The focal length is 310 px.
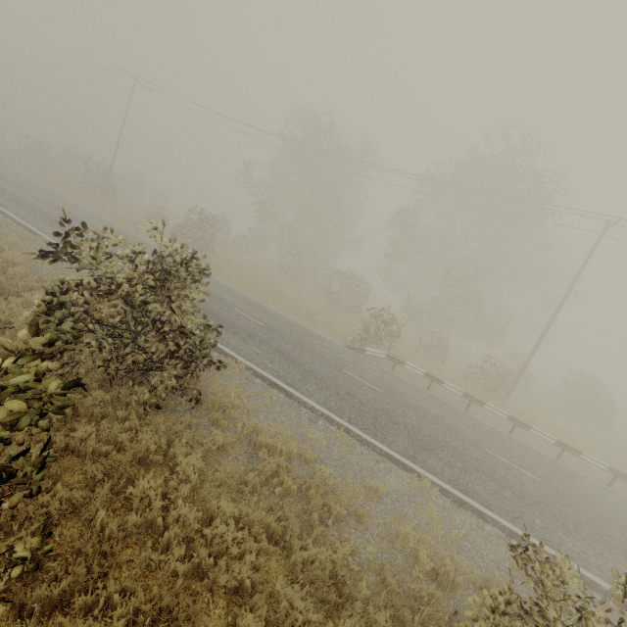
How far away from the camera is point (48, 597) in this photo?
340 cm

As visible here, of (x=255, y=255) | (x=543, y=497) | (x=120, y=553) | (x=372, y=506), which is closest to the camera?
(x=120, y=553)

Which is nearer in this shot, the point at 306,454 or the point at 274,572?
the point at 274,572

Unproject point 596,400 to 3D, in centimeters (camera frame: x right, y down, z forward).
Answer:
(2036, 624, 2258)

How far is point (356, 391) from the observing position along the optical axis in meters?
11.4

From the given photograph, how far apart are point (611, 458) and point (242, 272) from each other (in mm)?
25009

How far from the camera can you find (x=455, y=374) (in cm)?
2077

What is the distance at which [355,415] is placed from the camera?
9.78 metres

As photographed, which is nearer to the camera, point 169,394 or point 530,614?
point 530,614

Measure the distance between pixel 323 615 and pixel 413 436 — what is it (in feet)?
20.5

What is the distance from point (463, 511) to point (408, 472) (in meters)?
1.50

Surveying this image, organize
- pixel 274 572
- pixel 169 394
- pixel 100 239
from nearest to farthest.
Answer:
pixel 274 572 < pixel 100 239 < pixel 169 394

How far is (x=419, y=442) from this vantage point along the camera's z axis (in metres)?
9.78

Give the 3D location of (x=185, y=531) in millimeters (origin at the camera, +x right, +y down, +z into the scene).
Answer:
(-1873, 3194, 4594)

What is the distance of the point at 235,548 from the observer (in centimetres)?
446

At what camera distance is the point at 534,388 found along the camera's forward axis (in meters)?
28.5

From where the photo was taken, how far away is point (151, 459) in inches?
224

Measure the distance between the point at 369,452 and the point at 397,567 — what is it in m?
3.08

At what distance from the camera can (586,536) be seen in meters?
8.52

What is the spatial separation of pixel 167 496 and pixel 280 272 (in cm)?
2801

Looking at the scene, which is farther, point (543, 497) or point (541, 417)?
point (541, 417)
